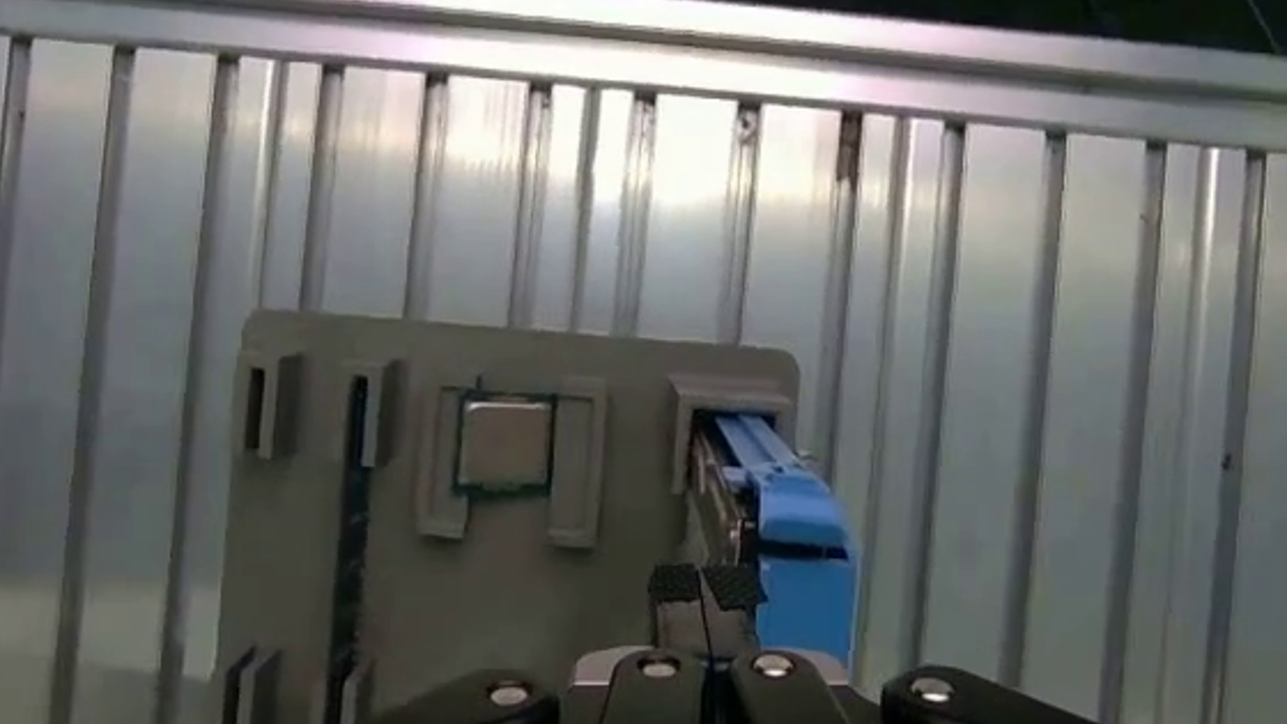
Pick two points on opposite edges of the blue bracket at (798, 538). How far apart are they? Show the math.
Real span ≈ 1.9 cm
Opposite edges: (758, 547), (848, 528)
Span in pixels = √((848 − 758)² + (547 − 528)²) = 92 px
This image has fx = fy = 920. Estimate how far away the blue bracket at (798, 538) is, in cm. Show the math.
Distance from the camera = focal length × real span ÷ span in pixels = 920 × 1.9 ÷ 92 = 19.0 cm
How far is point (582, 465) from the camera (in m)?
0.331
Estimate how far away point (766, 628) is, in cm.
18.5
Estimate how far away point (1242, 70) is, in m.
0.351
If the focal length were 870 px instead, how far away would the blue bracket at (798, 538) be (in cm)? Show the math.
Distance from the camera = focal length × real span ÷ span in pixels = 870 × 1.9 ÷ 92 = 18.0 cm
